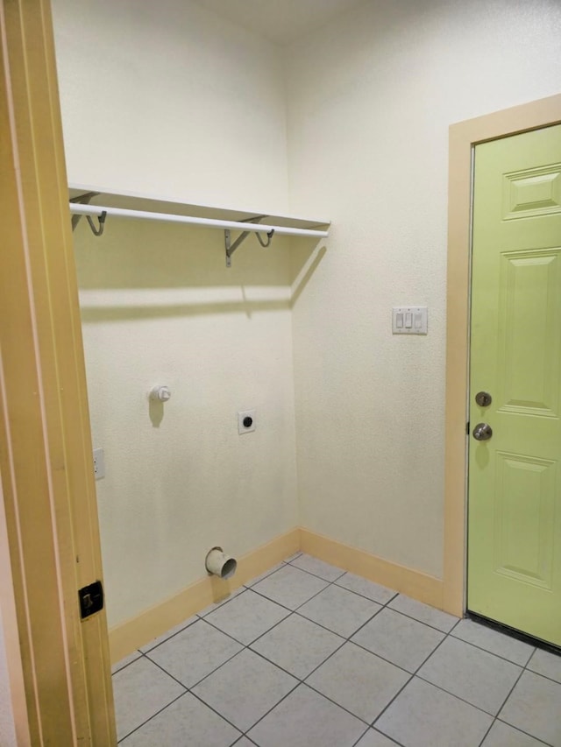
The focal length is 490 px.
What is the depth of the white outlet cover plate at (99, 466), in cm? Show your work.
Edges: (98, 448), (99, 480)
Physical size ~ 12.0 cm
Apparent size = sqrt((99 - 98)**2 + (480 - 448)**2) = 32 px
Distance from the camera = focal length * physical size / apparent size = 490 * 12.0 / 32 = 183.8 cm
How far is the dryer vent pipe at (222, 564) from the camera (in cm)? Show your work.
Edges: (220, 547), (220, 578)
Physical size ~ 14.3 cm
Apparent size = 578 - 547 = 31 px
Distance from the camera = focal length * physical size / apparent size = 490 * 14.3 / 31 = 226.0 cm
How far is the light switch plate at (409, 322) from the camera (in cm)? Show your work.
Edges: (391, 321), (427, 321)
Physical size ~ 15.9 cm
Apparent size = 427 - 391 = 36 px
Distance from the camera = focal length * physical size / apparent size = 490 * 15.9 / 36 = 216.4 cm
